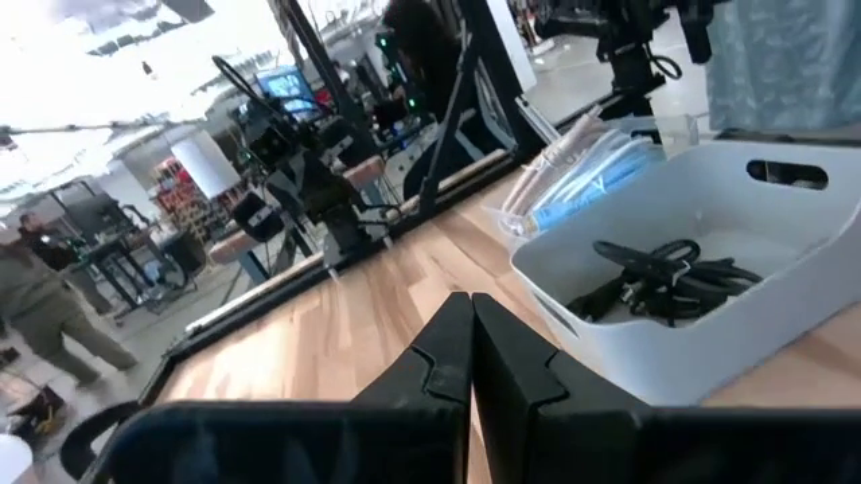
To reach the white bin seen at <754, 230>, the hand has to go right.
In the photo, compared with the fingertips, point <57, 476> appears lower.
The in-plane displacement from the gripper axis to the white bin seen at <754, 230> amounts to 24 centimeters right and 5 centimeters down.
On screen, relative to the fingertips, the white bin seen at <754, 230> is higher.
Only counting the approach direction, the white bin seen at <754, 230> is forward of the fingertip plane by 23 centimeters.
